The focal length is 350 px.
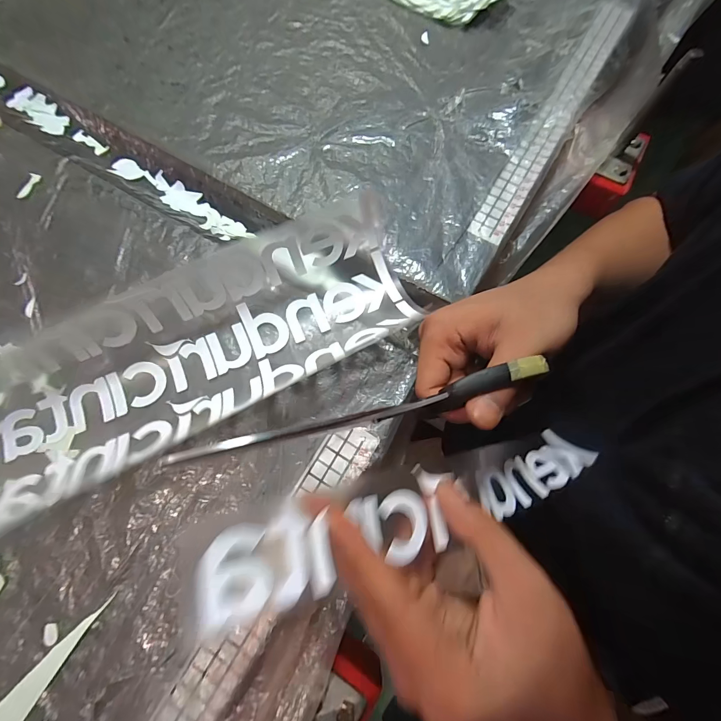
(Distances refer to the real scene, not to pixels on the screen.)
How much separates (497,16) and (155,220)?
39.1 centimetres

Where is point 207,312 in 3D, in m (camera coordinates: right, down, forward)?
(-0.110, -0.035, 0.244)

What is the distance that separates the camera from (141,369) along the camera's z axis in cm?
24.0

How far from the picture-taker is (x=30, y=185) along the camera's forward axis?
0.283 meters

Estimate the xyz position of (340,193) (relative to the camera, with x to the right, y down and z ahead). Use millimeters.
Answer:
(-17, -139, 285)

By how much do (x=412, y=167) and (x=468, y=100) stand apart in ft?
0.279

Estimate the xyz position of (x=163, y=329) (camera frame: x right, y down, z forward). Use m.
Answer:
(-0.139, -0.022, 0.240)

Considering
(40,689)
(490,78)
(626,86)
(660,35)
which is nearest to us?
(40,689)

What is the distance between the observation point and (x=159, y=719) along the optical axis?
18.7 centimetres

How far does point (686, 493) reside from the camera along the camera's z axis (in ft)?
0.649

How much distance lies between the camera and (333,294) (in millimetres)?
260

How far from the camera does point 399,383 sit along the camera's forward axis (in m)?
0.245

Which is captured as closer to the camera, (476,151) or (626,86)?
(476,151)

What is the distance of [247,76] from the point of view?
12.89 inches

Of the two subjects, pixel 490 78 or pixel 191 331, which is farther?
pixel 490 78

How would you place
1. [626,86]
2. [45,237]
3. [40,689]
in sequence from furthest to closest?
[626,86] > [45,237] > [40,689]

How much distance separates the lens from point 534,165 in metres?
0.301

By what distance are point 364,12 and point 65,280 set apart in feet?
1.271

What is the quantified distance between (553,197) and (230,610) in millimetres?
370

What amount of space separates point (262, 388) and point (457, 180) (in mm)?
235

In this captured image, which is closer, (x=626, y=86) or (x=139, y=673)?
(x=139, y=673)

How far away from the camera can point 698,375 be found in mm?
201

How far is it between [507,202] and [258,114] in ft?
0.778
